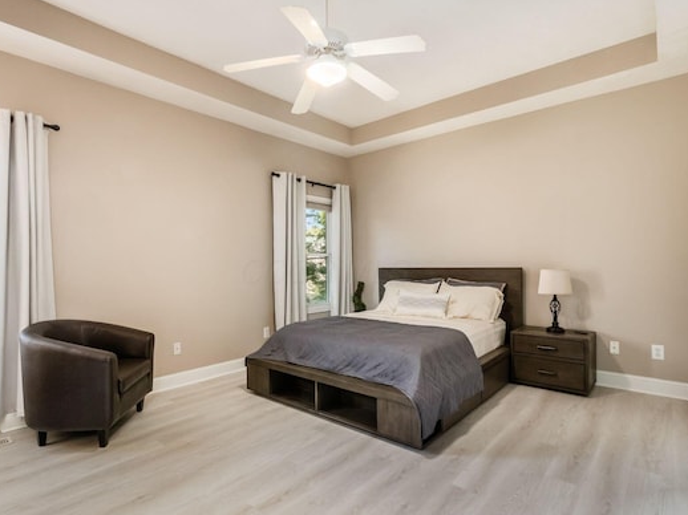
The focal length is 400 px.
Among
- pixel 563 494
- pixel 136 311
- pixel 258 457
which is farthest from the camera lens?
pixel 136 311

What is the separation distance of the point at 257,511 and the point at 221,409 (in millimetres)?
1403

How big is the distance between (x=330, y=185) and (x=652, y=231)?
3.45 m

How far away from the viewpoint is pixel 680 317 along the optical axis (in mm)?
3438

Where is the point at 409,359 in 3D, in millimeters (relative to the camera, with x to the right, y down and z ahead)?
(434, 683, 2657)

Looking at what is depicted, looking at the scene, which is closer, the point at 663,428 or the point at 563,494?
the point at 563,494

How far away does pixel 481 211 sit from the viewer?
4.52 meters

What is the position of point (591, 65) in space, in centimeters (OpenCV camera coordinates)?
(207, -161, 350)

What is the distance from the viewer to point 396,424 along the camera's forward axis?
8.40 feet

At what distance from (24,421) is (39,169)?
5.99 feet

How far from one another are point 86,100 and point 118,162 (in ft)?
1.71

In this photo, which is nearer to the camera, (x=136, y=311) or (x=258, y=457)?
(x=258, y=457)

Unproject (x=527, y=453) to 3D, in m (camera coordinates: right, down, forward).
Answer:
(1.12, 1.21, 2.46)

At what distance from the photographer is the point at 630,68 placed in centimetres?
334

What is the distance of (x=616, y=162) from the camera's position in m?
3.72

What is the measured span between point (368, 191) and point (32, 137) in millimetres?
3764

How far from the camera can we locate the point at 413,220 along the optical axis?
5067 mm

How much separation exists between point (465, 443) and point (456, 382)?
1.32ft

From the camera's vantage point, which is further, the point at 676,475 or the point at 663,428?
the point at 663,428

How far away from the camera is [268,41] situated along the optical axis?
127 inches

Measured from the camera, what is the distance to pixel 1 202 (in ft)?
8.66

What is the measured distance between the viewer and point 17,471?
7.08ft

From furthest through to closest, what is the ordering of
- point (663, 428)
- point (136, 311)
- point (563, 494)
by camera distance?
point (136, 311) > point (663, 428) > point (563, 494)
